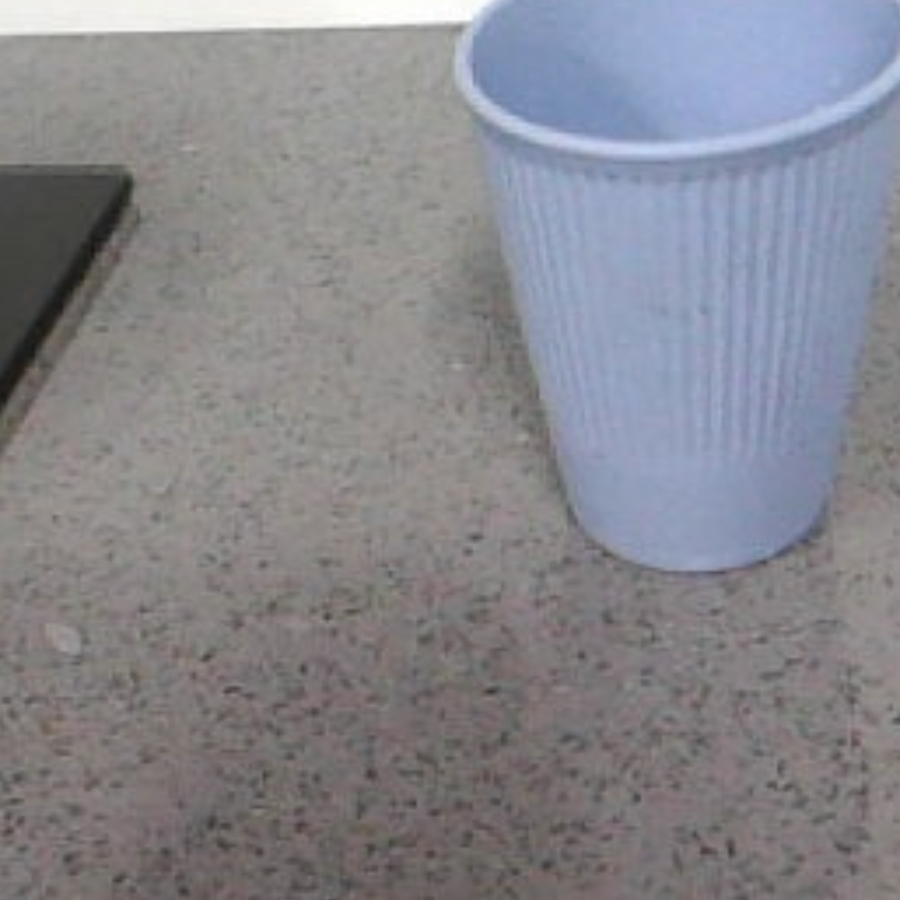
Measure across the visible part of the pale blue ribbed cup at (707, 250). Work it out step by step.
Actual size ≈ 7.0 cm
Opposite edges: (497, 211), (872, 282)
Apparent size = √((872 − 497)² + (282 − 211)²) = 382 px
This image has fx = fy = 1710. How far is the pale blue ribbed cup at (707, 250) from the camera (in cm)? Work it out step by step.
Distance = focal length × actual size ÷ apparent size = 1710 × 7.0 ÷ 382 = 31.3 cm
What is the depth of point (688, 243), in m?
0.287
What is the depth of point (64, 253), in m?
0.472
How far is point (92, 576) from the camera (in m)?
0.379
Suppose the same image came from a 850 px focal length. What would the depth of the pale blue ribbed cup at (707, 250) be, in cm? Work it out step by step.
Distance = focal length × actual size ÷ apparent size = 850 × 7.0 ÷ 382 = 15.6 cm
